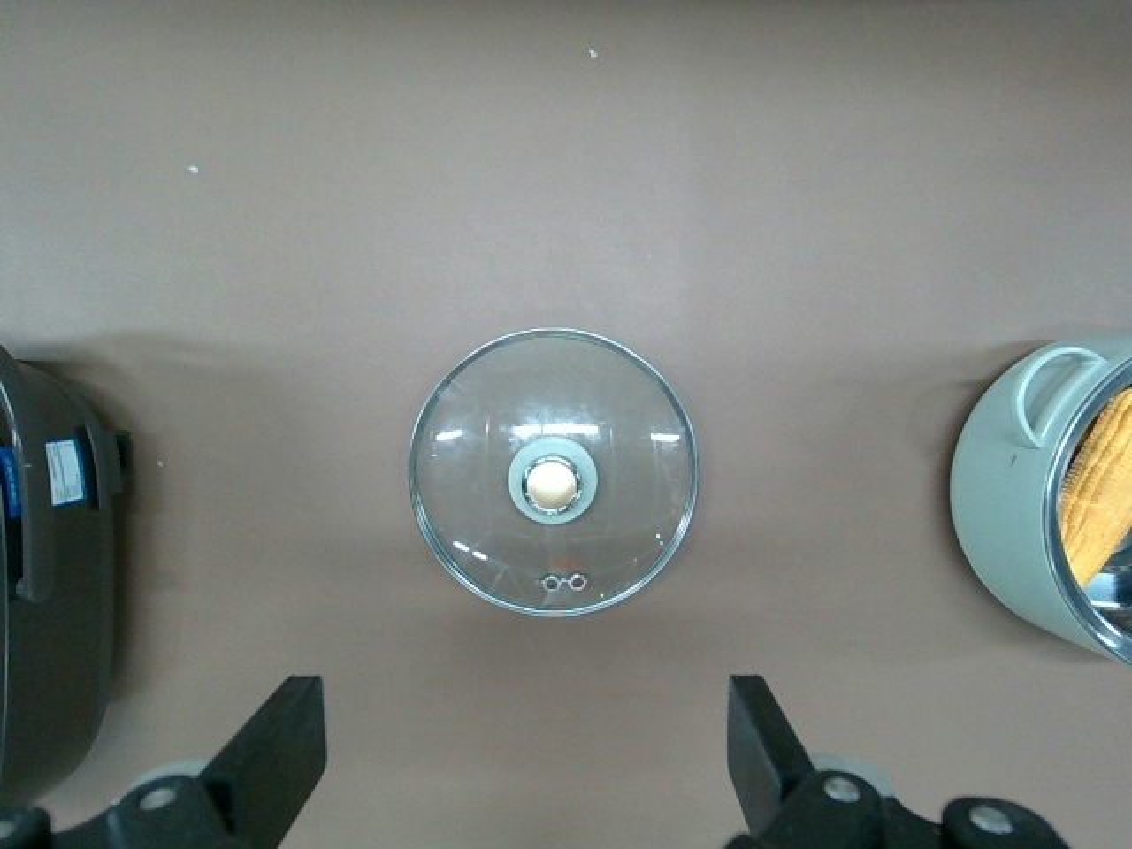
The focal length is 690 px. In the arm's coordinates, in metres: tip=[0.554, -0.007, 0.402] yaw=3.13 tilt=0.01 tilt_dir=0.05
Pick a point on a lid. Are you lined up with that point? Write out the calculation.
Lid: at (552, 458)
Where the gripper would land: (564, 473)
Gap right in the image ≈ -0.009 m
Gap up in the image ≈ 0.010 m
Image right, in the arm's axes = (cos(yaw), sin(yaw)) = (cos(3.13), sin(3.13)) = (-1.000, 0.012)
Image up, in the arm's axes = (-sin(yaw), cos(yaw)) = (-0.012, -1.000)
Move = gap right × image right + gap up × image up = -0.009 × (-1.000, 0.012) + 0.010 × (-0.012, -1.000) = (0.009, -0.010) m
Goal = tip + move = (0.554, -0.007) + (0.009, -0.010) = (0.563, -0.017) m
Distance to move = √(0.009² + (-0.010)²) = 0.013 m
Lined up (within 0.02 m)? 0.013 < 0.02, so yes
